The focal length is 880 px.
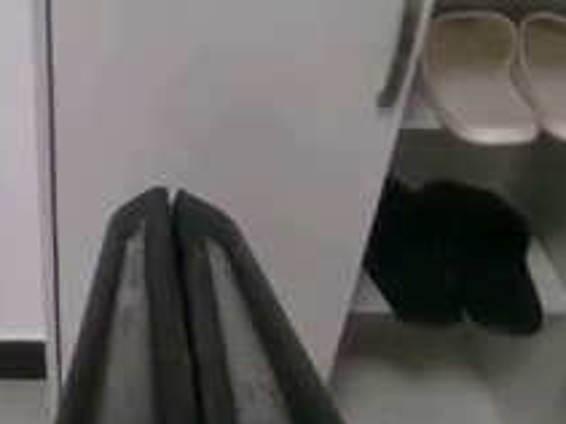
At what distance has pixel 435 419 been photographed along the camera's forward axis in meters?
1.11

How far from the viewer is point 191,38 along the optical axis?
1.998 feet

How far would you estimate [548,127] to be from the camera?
0.78m

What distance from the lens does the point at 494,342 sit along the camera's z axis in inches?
44.72

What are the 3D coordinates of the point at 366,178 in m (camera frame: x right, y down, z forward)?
(0.060, -0.025, 0.718)

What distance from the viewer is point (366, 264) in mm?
952

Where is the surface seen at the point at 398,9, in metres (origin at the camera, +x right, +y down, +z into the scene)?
(0.073, -0.135, 0.628)

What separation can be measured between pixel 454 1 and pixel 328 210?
34.7 cm

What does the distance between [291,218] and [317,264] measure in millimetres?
59

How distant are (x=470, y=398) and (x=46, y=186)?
685 mm

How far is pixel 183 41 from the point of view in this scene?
0.61m

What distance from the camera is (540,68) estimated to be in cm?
83.3

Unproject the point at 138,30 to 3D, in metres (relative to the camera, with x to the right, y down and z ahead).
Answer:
(-0.099, -0.122, 0.597)

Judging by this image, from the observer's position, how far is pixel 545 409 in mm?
1031

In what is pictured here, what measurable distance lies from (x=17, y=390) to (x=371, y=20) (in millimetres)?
809

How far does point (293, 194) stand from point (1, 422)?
25.87 inches

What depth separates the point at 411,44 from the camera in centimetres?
64.0

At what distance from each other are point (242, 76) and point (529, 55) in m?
0.32
